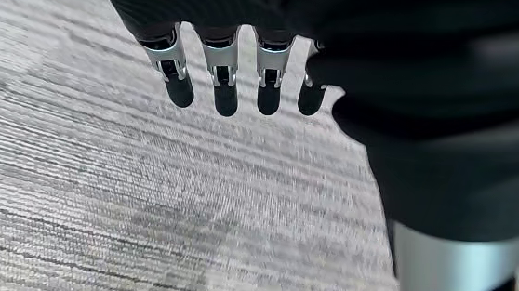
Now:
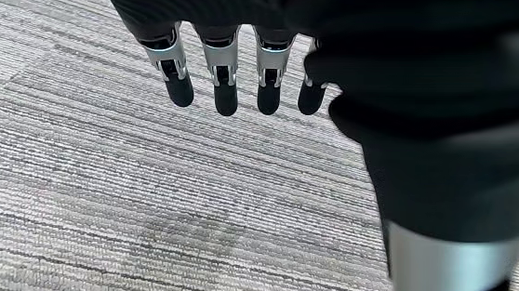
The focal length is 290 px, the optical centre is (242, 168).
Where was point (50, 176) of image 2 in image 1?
[76, 178]
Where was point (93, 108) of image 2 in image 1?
[114, 105]
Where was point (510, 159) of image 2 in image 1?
on the gripper
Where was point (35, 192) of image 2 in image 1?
[63, 195]
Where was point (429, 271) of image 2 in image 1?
on the gripper
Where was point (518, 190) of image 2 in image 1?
on the gripper
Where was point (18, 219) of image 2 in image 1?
[47, 224]
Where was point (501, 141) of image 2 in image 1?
on the gripper
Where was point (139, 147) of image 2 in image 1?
[162, 147]
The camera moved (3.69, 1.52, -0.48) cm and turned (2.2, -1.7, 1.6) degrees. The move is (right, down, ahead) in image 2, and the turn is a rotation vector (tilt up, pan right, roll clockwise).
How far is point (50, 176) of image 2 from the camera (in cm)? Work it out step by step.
In image 1: (76, 178)
Lens distortion: small
Without the rotation = (76, 178) rotated by (-2.2, 1.7, -1.6) degrees = (87, 193)
Shift in x = 87 - 50 = 37 px
Pixels from centre = 87 - 242 = -155 px
Depth = (focal length * move right - pixels from centre * move ahead) / shift = (290 * 3.69 - (-155) * (-0.48)) / 37 = (1070.1 - 74.4) / 37 = 995.7 / 37 = 26.9 cm
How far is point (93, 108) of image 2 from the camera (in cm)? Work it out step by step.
In image 1: (114, 105)
Lens distortion: small
Without the rotation = (114, 105) rotated by (-2.2, 1.7, -1.6) degrees = (124, 121)
Shift in x = 124 - 93 = 31 px
Pixels from centre = 124 - 242 = -118 px
Depth = (focal length * move right - pixels from centre * move ahead) / shift = (290 * 3.69 - (-118) * (-0.48)) / 31 = (1070.1 - 56.64) / 31 = 1013.46 / 31 = 32.7 cm
